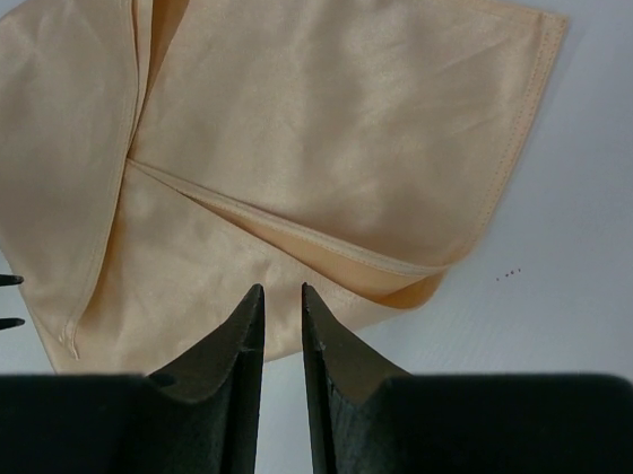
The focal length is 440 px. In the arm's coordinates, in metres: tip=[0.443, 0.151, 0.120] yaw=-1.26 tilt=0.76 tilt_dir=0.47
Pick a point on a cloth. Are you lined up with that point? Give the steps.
Cloth: at (179, 131)
Where the gripper would land if lowered straight down: (308, 241)
Offset right in the image ≈ -0.075 m
Offset up in the image ≈ 0.063 m
Image right, in the arm's axes = (cos(yaw), sin(yaw)) = (cos(-1.26), sin(-1.26)) = (0.306, -0.952)
Image up, in the arm's axes = (-sin(yaw), cos(yaw)) = (0.952, 0.306)
Move = offset right * image right + offset up * image up = -0.075 * (0.306, -0.952) + 0.063 * (0.952, 0.306) = (0.037, 0.091) m
New position = tip + move = (0.443, 0.151) + (0.037, 0.091) = (0.480, 0.242) m
Length of the move = sqrt(0.037^2 + 0.091^2) = 0.098 m
Lined up (within 0.02 m)? 0.098 >= 0.02, so no
